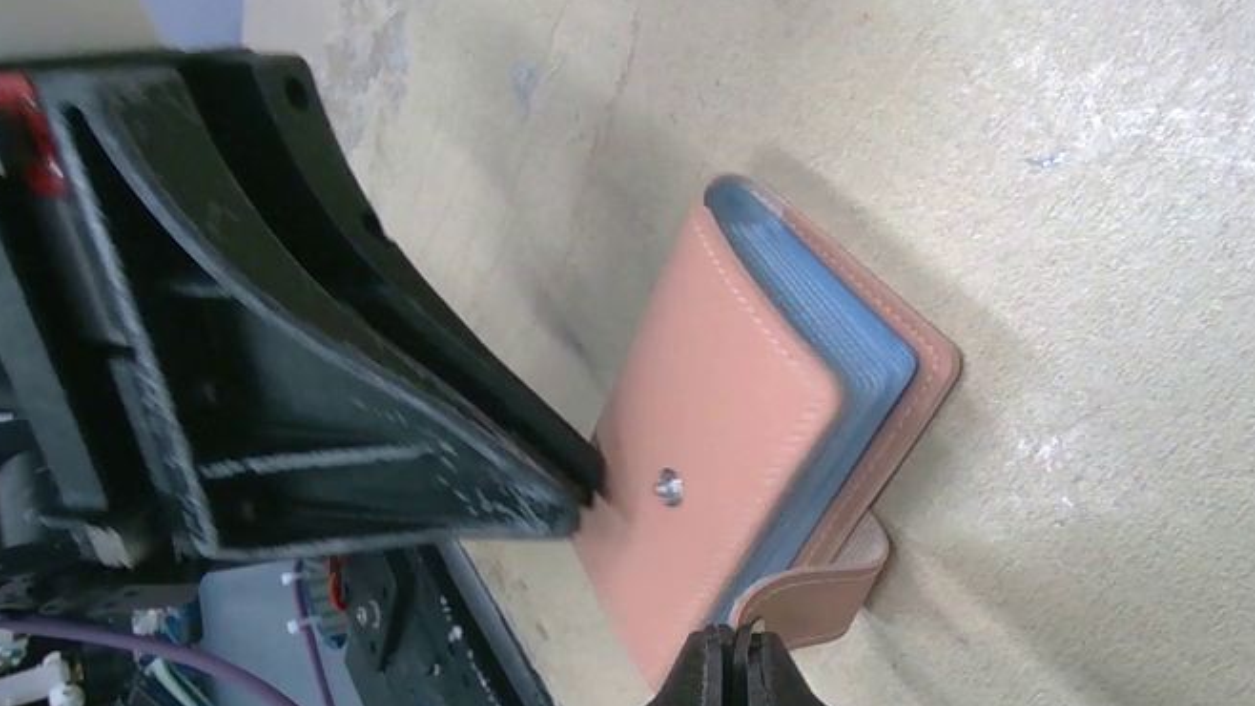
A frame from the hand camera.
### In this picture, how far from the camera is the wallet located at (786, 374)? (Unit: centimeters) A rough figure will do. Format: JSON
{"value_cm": 16}

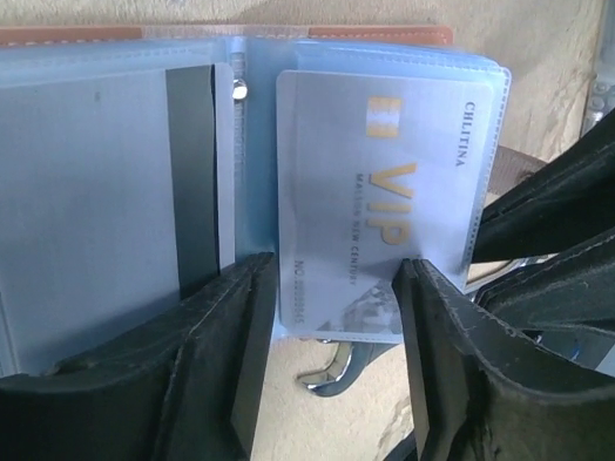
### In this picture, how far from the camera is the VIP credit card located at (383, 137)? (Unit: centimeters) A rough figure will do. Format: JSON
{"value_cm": 13}

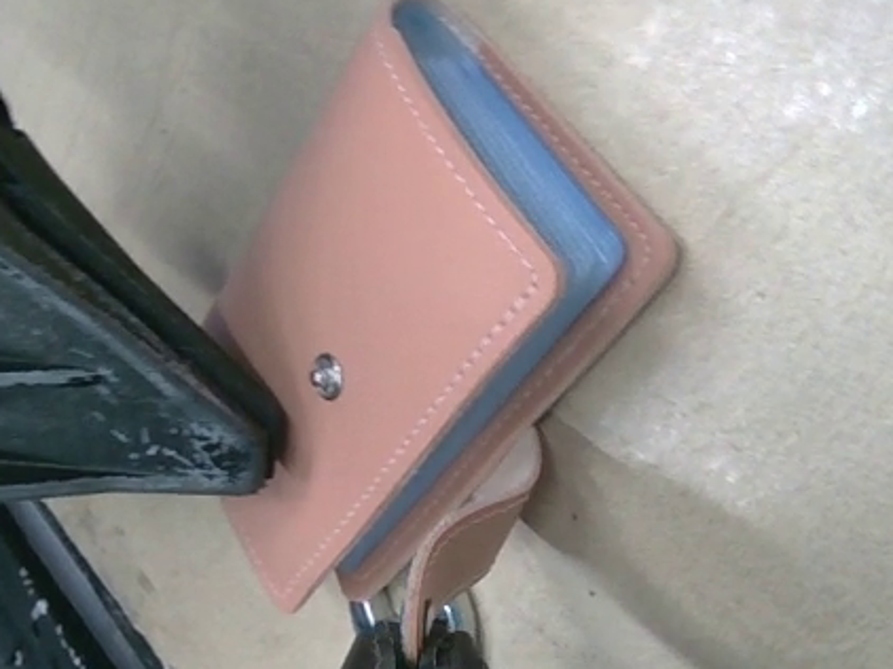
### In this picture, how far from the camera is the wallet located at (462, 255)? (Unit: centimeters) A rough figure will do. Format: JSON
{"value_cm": 15}

